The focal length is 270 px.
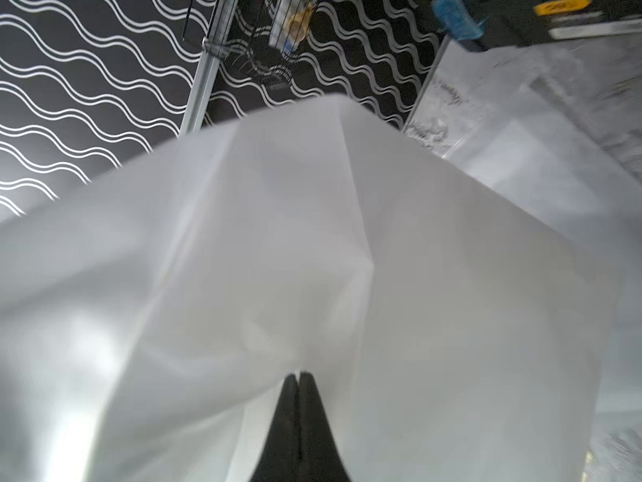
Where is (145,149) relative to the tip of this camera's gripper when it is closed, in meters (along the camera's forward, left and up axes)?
(0.355, 0.304, 0.199)

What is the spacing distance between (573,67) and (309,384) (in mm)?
464

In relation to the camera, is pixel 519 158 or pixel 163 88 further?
pixel 163 88

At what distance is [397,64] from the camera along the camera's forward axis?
22.95 inches

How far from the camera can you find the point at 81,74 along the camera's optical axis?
387mm

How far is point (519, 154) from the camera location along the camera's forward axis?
368mm

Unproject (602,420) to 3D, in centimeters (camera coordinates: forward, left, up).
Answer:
(26.0, -24.7, -14.8)

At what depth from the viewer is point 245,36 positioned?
1.436 feet

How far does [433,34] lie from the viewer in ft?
1.94

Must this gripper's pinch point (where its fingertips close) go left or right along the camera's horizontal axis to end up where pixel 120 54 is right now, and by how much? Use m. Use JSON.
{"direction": "left", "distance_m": 0.309}

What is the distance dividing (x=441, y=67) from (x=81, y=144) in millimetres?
652

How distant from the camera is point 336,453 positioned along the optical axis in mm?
63

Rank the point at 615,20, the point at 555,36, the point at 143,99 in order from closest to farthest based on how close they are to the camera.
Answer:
the point at 615,20
the point at 555,36
the point at 143,99

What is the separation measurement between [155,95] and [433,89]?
0.50m

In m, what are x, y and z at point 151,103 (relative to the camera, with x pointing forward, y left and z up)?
(0.433, 0.288, 0.218)

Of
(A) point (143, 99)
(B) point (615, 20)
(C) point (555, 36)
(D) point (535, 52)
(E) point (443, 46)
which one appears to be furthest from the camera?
(E) point (443, 46)

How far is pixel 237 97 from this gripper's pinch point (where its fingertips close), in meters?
0.51

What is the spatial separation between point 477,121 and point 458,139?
0.108 feet

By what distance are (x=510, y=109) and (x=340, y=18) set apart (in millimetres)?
339

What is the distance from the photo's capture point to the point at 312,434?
0.07m

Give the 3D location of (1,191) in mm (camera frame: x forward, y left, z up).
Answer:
(396, 518, 74)

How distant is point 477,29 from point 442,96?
0.425ft

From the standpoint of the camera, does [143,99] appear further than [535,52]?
Yes

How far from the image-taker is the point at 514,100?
390mm

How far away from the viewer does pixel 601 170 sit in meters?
0.30

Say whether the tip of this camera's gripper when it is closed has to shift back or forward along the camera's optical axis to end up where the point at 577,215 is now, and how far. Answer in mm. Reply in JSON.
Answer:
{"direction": "forward", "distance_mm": 211}

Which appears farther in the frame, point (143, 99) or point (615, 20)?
point (143, 99)
